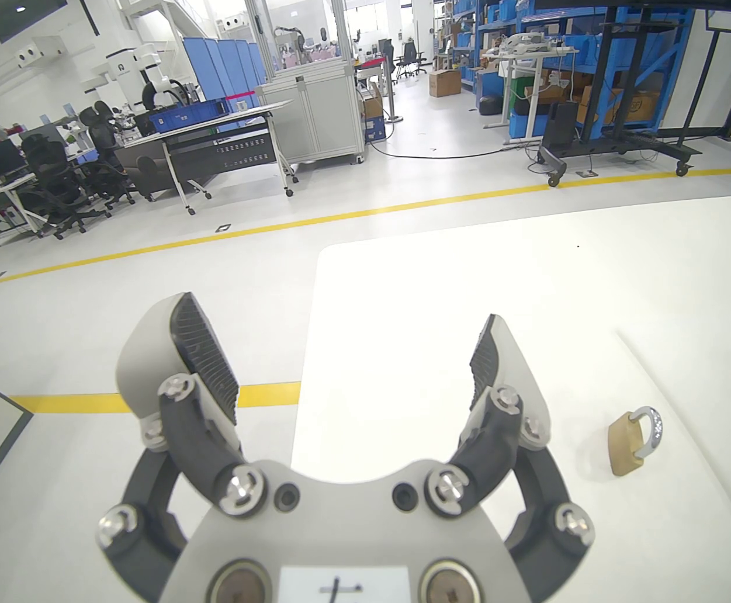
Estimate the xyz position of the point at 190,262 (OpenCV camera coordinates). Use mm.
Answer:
(-1293, -293, 1990)

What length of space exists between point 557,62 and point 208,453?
3.635 m

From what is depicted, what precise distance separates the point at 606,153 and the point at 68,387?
398.3 cm

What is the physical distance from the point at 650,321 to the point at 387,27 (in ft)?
23.677

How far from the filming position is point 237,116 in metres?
2.336

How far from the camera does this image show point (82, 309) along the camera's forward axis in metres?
1.765

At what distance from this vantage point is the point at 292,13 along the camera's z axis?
12.150 ft

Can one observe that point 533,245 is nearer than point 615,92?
Yes

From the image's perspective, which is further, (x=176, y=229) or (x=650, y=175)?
(x=176, y=229)

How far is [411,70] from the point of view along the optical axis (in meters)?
5.889

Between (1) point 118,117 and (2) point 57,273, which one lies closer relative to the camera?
(2) point 57,273

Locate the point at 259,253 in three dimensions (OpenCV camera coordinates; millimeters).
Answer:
(-738, -331, 1907)

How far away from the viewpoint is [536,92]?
2402 mm

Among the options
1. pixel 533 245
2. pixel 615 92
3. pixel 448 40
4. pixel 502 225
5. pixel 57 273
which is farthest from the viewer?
pixel 448 40

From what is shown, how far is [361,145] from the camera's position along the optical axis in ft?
9.756

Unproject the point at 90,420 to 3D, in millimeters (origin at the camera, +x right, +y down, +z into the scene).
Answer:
(-1224, 530, 1116)

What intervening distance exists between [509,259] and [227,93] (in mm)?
4092

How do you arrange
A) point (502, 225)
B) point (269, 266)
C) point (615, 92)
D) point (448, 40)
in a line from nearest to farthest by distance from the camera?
point (502, 225), point (269, 266), point (615, 92), point (448, 40)

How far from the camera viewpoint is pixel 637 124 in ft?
7.073

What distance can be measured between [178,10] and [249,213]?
396.8cm

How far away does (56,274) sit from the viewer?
7.329ft

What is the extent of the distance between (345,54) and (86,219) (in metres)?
3.740

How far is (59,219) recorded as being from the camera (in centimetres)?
300.8
